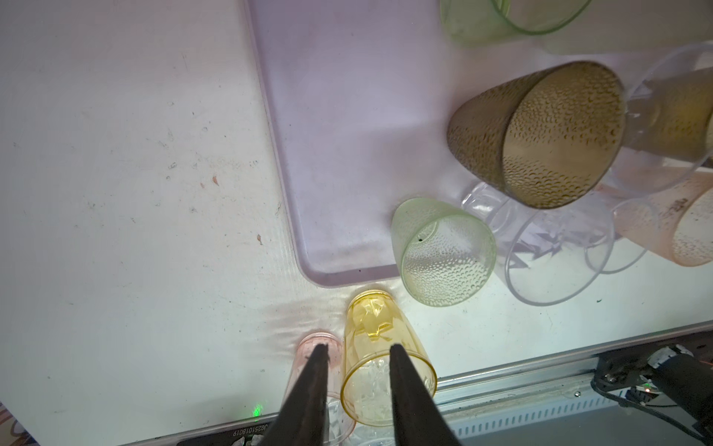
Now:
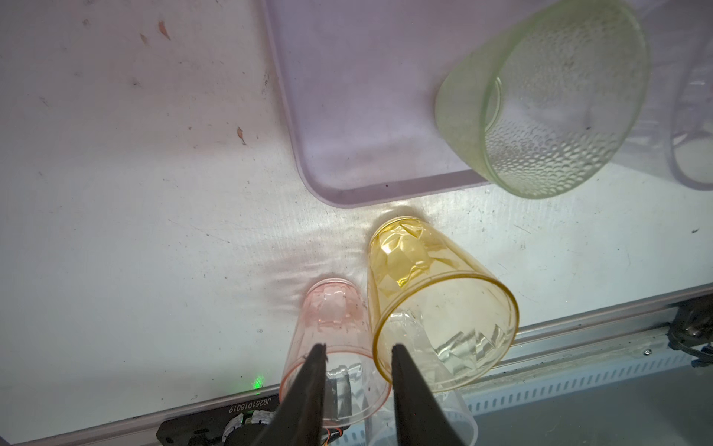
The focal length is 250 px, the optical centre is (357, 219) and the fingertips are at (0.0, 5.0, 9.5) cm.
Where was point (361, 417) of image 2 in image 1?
[336, 442]
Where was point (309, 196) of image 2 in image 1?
[304, 277]
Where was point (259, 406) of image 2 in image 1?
[257, 431]
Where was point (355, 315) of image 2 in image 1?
[334, 363]
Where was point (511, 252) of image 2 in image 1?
[456, 315]
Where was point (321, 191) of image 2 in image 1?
[312, 275]
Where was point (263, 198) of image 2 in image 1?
[271, 278]
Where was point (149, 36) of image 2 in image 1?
[206, 184]
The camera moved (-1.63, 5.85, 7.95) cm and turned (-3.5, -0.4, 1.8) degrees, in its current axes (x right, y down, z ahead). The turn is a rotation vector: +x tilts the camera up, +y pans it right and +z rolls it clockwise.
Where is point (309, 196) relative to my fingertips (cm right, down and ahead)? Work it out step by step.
Match in image 1: (304, 277)
Lens distortion: small, but non-square pixels can throw off triangulation
Depth by eye ≈ 18.8 cm
Right of the camera = (x − centre x) × depth ÷ focal length = (309 − 357) × 18.8 ÷ 250 = -3.6 cm
Down from the camera = (y − centre y) × depth ÷ focal length = (196 − 219) × 18.8 ÷ 250 = -1.7 cm
Offset = (right, down, depth) − fingertips = (-3.6, -1.7, 18.8) − (0.0, 5.0, 9.5) = (-3.6, -6.7, 9.3) cm
Between the fingers? no
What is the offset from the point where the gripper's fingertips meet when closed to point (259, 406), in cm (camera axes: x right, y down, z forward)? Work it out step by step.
Match in image 1: (257, 431)
Lens distortion: small, but non-square pixels can throw off triangulation
Depth by eye ≈ 26.2 cm
Right of the camera ≈ -10.3 cm
Down from the camera ≈ 18.4 cm
Offset = (right, down, depth) − fingertips = (-10.3, 18.4, 26.2) − (0.0, 5.0, 9.5) = (-10.3, 13.4, 16.7) cm
Between the fingers? no
